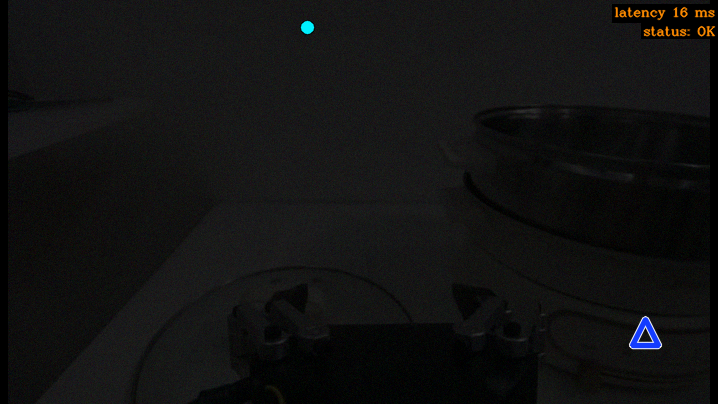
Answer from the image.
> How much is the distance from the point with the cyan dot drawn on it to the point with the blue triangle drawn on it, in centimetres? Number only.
60.7
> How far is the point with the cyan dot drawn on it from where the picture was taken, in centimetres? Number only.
60.7
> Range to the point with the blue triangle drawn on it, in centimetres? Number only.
30.1
